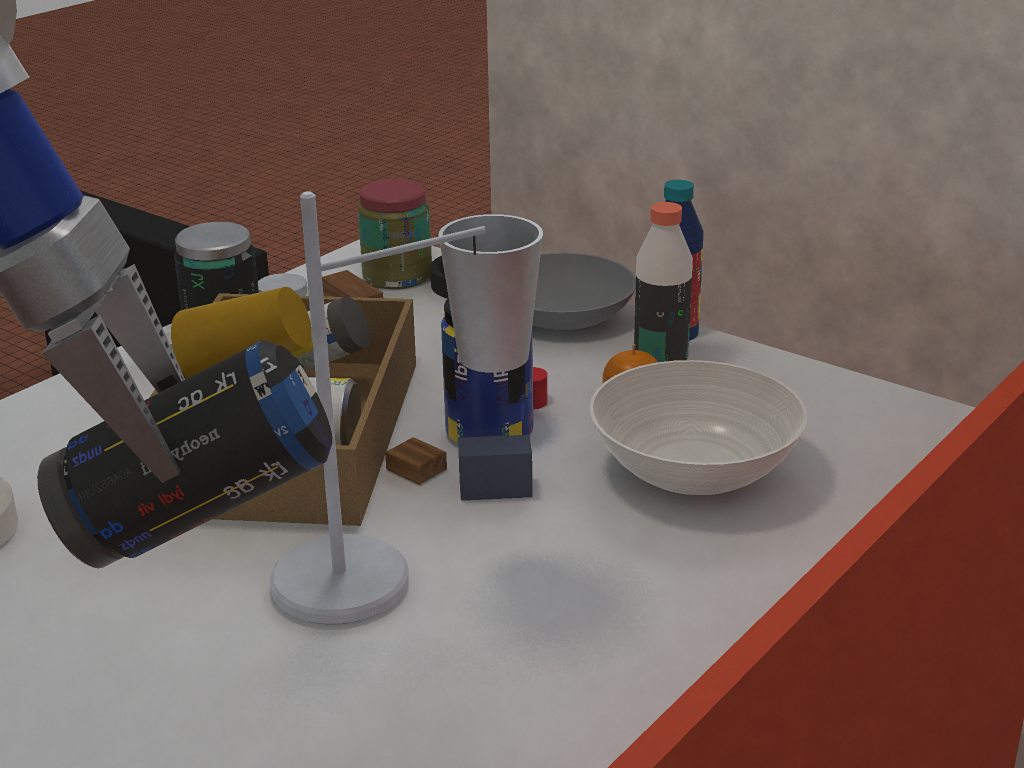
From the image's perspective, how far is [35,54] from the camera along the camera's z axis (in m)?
5.561

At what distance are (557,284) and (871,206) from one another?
1.211 ft

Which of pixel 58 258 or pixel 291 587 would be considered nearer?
pixel 58 258

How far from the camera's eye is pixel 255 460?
2.333ft

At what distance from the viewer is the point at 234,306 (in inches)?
51.96

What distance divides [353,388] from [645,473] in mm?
277

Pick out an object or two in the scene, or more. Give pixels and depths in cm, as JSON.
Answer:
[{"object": "bowl", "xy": [697, 424], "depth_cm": 136.4}, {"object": "jar", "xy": [394, 226], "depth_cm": 163.5}]

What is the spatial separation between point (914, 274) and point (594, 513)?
0.610 metres

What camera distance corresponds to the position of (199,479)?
0.712m

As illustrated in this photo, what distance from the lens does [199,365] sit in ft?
4.336

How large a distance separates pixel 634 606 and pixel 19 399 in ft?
2.241

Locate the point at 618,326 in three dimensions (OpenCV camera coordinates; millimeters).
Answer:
(115, -62, 1582)

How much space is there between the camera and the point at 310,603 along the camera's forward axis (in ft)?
3.687

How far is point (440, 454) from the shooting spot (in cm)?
130.9

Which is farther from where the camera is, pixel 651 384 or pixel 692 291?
pixel 692 291

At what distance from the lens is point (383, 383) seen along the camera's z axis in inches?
52.23

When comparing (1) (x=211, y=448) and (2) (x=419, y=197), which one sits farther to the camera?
(2) (x=419, y=197)

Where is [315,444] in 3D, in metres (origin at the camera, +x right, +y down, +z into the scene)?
(-0.097, 0.030, 0.720)
